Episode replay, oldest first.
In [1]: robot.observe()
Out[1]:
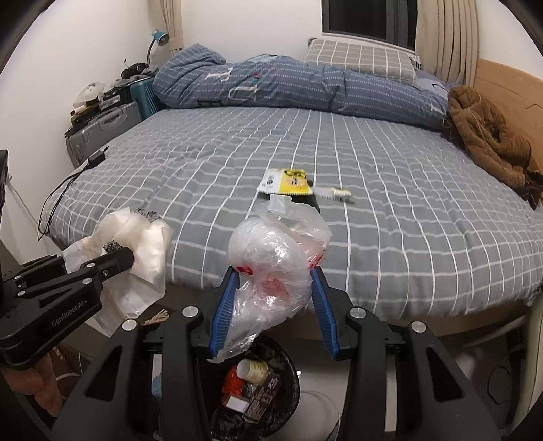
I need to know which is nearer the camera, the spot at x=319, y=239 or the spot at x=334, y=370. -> The spot at x=319, y=239 is nearer.
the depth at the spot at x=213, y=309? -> It's roughly 0.077 m from the lens.
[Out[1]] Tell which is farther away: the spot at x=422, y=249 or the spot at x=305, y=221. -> The spot at x=422, y=249 is farther.
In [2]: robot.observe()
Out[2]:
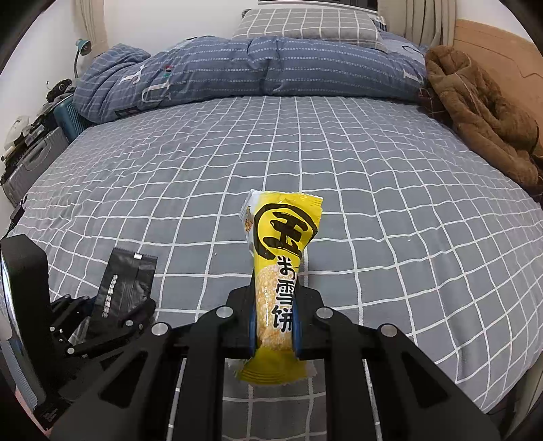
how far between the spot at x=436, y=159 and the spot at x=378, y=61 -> Close to 0.465 m.
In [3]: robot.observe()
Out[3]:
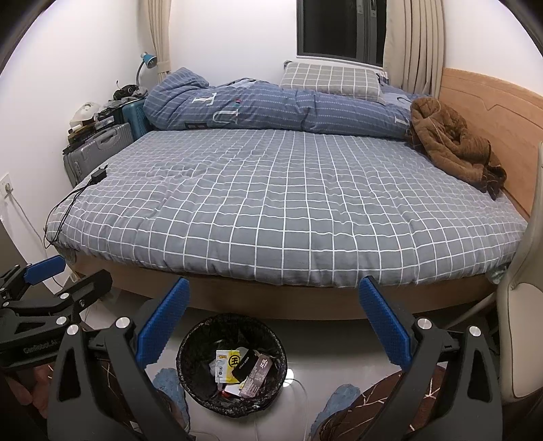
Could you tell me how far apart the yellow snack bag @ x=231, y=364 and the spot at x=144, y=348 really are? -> Close to 0.584 m.
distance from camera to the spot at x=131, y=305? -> About 0.814 m.
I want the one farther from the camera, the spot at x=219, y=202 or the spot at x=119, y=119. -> That would be the spot at x=119, y=119.
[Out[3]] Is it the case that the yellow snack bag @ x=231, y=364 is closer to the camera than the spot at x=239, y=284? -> no
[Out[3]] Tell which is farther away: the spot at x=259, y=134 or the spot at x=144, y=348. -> The spot at x=259, y=134 is more distant.
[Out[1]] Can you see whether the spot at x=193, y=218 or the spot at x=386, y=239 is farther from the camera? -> I think the spot at x=193, y=218.
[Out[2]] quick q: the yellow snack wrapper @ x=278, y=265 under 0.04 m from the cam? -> no
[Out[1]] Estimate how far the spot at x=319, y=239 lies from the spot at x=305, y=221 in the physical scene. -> Estimated: 0.014 m.
